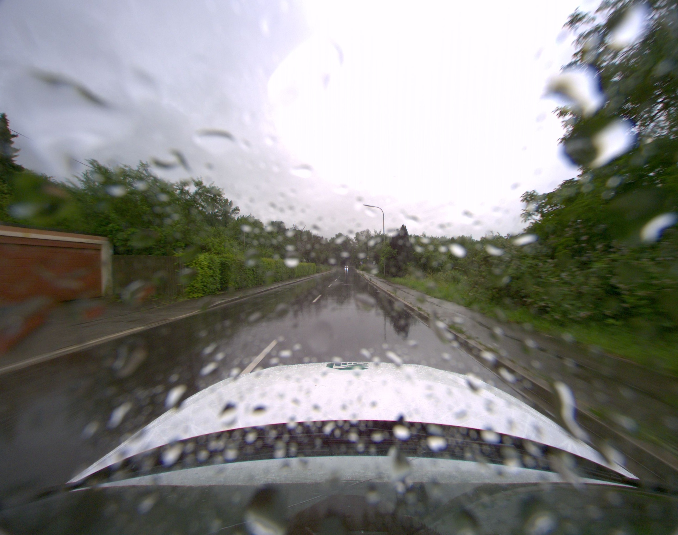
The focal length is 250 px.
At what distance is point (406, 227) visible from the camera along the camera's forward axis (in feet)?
87.8

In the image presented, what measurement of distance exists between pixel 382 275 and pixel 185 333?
78.0 ft

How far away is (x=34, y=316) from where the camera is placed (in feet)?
24.2

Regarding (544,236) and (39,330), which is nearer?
(39,330)

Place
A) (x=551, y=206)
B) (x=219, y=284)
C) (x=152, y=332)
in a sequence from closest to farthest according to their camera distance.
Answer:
1. (x=551, y=206)
2. (x=152, y=332)
3. (x=219, y=284)

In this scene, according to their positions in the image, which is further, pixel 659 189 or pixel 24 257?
pixel 24 257

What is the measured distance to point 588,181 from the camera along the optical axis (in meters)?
7.96

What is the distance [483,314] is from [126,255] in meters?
14.9

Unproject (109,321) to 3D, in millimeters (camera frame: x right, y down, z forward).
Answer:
(-6543, 1527, 7099)

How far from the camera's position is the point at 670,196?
549cm

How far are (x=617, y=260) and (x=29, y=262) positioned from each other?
17.7 metres

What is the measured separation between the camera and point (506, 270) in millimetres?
7773

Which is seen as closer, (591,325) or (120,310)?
(591,325)

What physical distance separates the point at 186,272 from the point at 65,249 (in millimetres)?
4214

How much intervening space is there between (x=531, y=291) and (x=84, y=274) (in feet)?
54.0

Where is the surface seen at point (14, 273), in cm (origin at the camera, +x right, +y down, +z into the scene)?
(-1102, 25, 849)

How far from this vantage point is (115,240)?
11720 millimetres

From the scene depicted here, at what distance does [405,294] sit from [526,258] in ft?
19.8

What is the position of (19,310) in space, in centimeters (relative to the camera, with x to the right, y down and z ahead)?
(-1055, 142, 825)

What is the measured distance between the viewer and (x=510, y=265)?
7886 millimetres

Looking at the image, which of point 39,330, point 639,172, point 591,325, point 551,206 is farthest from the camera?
point 551,206

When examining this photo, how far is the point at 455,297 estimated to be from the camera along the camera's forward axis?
403 inches

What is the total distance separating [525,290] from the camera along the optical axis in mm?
6592
